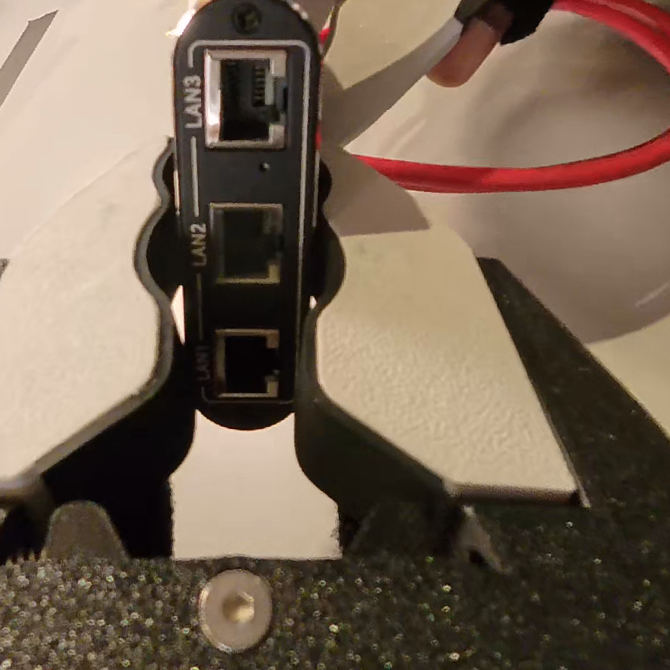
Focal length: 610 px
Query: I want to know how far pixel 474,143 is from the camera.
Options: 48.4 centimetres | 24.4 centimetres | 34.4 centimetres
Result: 24.4 centimetres
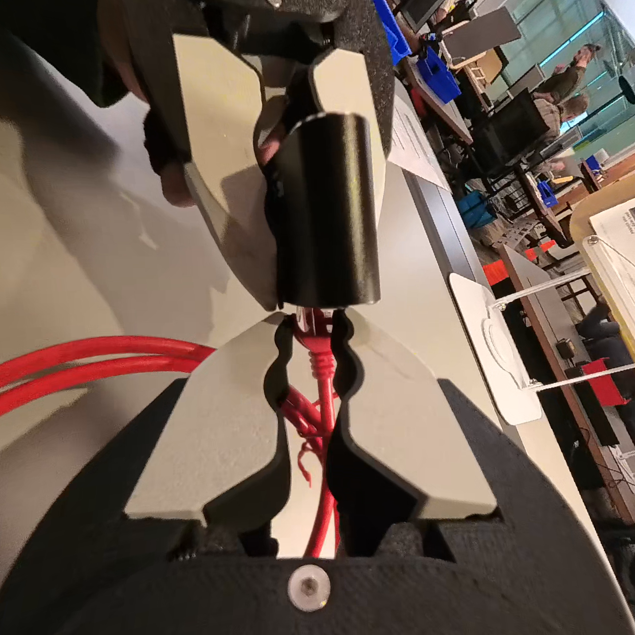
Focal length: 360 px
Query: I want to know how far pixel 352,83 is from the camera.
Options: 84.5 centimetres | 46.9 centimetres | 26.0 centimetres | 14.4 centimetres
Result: 14.4 centimetres
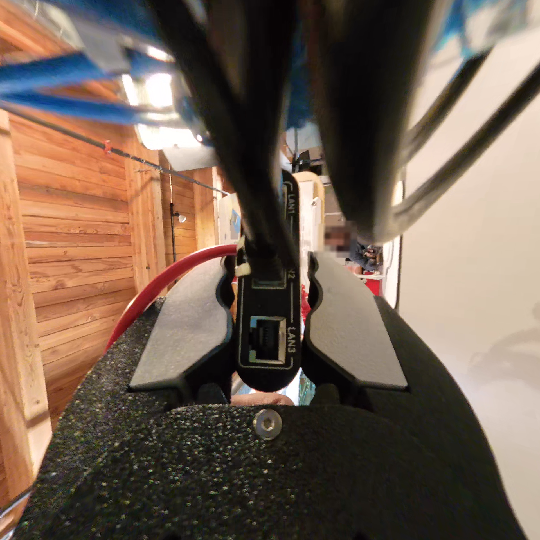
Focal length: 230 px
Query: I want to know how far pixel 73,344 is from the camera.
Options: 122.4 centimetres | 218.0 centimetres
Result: 218.0 centimetres
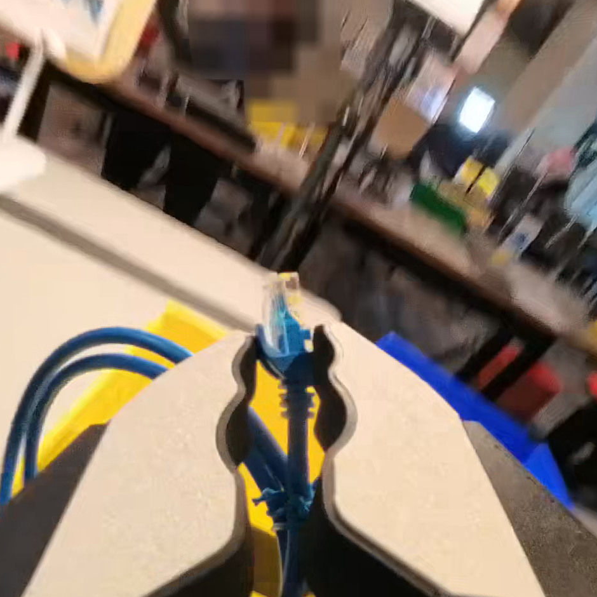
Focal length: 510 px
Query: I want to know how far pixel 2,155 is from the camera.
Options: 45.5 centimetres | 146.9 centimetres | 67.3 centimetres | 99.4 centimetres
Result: 67.3 centimetres
